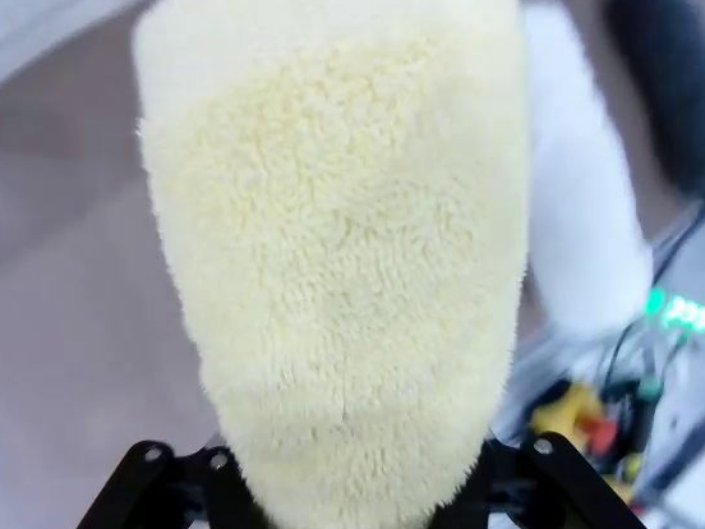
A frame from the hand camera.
The distance separating the surface at x=667, y=327 and the yellow towel @ x=339, y=247 is roughly 26.0 inches.
In the depth comparison of the surface at x=606, y=8 and the surface at x=667, y=327, the closer one is the surface at x=606, y=8.
The surface at x=365, y=247 sits 3.0 inches from the camera.
The yellow towel @ x=339, y=247 has a depth from the camera of 3.0 inches.
distance from the surface at x=639, y=263 to the surface at x=231, y=511 is roughly 10.3 inches
The surface at x=672, y=518 is at a depth of 21.8 inches.
The z-distance from the camera to the surface at x=639, y=263 is 9.7 inches.
The estimated distance from the surface at x=695, y=111 to the surface at x=365, y=247 is 13.7 inches.
